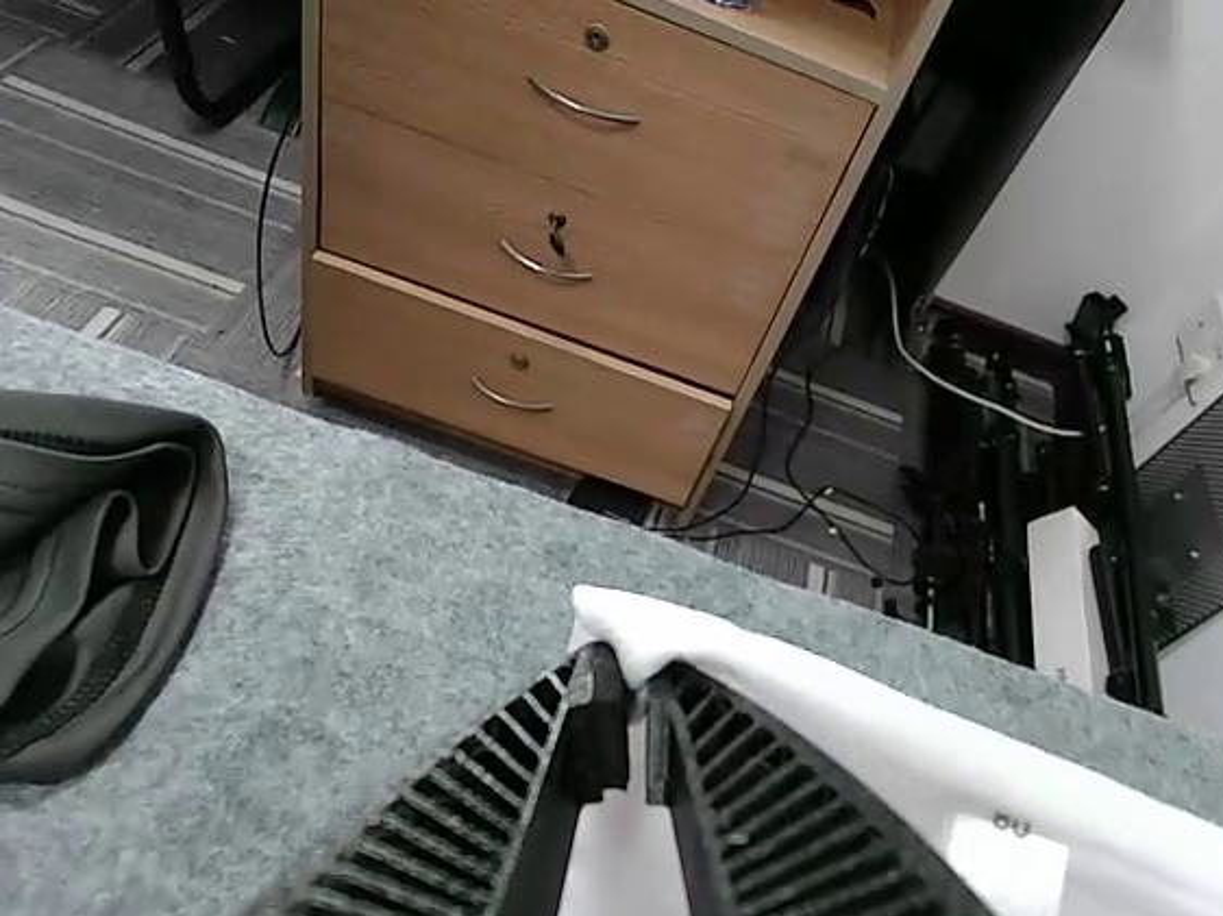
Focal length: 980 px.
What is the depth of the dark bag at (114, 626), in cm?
25.6
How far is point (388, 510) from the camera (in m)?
0.306
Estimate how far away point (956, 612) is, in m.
1.269
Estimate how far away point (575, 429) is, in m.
1.146
